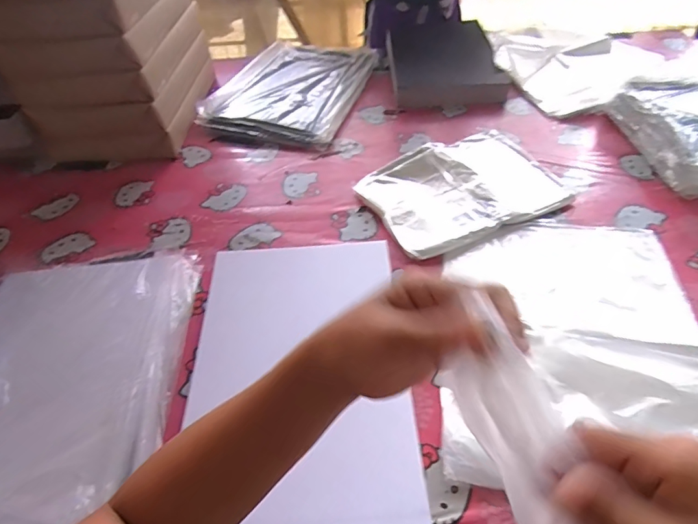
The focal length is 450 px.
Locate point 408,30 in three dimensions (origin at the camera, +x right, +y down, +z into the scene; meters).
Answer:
(0.191, -0.743, 1.431)

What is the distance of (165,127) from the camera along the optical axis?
89.7 centimetres

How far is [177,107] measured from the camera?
3.128ft

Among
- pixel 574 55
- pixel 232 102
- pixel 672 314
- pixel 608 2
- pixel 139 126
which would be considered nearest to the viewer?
pixel 672 314

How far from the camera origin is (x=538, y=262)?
682 mm

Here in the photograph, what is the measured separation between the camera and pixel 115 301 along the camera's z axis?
0.647 m

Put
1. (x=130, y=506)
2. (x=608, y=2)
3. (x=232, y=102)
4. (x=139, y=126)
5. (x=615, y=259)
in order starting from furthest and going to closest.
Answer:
(x=608, y=2)
(x=232, y=102)
(x=139, y=126)
(x=615, y=259)
(x=130, y=506)

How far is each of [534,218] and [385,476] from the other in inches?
19.27

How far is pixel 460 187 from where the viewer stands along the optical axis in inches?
30.79

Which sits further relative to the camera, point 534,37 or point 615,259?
point 534,37

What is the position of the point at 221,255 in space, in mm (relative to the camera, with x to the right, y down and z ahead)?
(-187, -9, 655)

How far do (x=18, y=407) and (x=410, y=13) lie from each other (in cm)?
141.6

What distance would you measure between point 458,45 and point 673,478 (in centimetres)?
154.6

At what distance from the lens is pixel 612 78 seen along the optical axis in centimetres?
103.4

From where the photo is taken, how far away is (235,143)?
956 mm

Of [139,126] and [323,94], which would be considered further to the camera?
[323,94]

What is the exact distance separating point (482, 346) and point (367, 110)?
90.8cm

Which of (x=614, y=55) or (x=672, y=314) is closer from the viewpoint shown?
(x=672, y=314)

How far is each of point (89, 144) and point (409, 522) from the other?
36.40 inches

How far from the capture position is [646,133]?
2.750ft

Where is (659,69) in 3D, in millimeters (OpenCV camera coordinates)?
(741, -461, 1064)

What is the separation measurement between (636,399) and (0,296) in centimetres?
88.0

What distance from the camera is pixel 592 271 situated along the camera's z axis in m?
0.664
